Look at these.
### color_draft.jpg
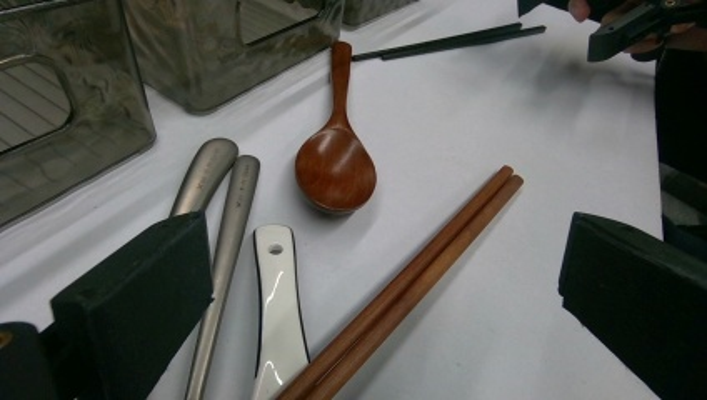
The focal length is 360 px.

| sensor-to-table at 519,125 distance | 0.27 m |
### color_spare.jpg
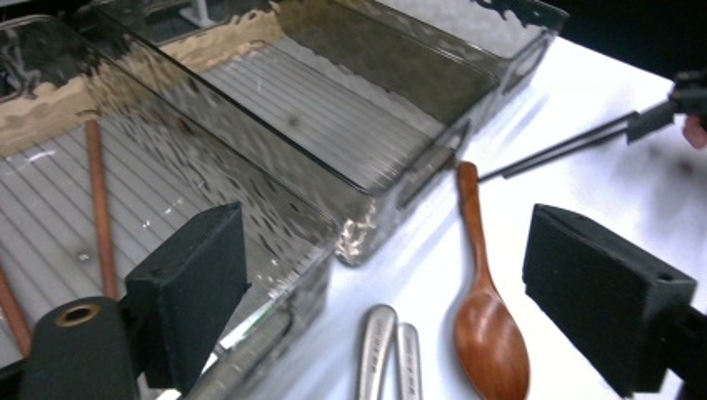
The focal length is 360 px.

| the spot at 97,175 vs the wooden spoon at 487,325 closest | the wooden spoon at 487,325 |
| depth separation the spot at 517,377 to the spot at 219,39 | 0.16 m |
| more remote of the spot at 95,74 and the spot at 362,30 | the spot at 362,30 |
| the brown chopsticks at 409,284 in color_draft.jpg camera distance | 0.16 m |
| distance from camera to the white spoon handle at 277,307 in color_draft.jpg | 0.14 m |
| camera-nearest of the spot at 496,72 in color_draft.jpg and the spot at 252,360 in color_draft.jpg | the spot at 252,360 in color_draft.jpg |
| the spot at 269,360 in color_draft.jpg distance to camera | 0.12 m |
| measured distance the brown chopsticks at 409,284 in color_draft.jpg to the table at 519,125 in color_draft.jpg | 0.18 m |
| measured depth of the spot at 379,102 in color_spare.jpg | 0.34 m |
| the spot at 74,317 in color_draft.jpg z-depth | 0.05 m |
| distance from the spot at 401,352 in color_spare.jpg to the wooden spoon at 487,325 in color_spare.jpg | 0.05 m |
